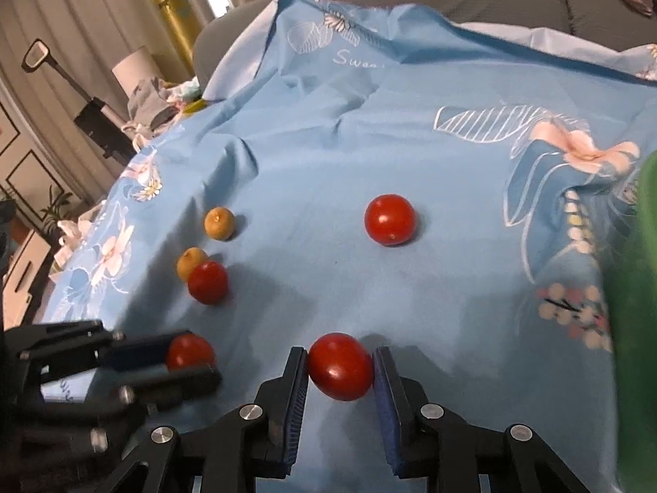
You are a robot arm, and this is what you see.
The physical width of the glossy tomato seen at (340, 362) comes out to 1.1 inches.
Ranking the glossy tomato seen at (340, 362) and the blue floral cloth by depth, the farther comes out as the blue floral cloth.
